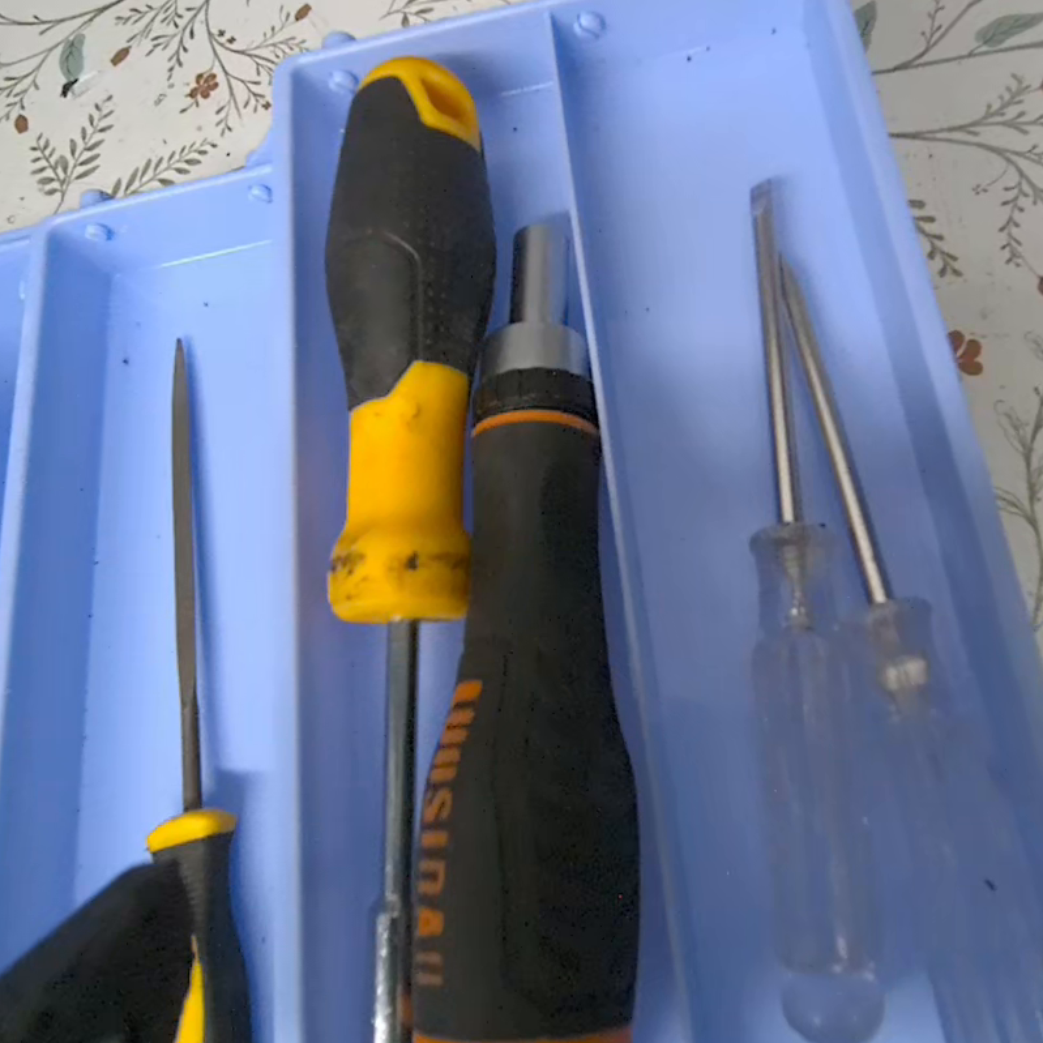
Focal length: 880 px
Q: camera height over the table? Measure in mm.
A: 274 millimeters
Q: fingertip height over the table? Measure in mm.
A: 170 millimeters
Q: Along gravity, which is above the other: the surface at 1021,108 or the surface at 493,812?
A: The surface at 493,812
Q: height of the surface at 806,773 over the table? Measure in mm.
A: 120 millimeters
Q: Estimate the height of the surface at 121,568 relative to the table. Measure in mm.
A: 76 millimeters
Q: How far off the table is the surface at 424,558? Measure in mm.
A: 132 millimeters
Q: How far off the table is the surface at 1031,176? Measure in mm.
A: 0 millimeters
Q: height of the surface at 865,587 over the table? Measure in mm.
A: 115 millimeters
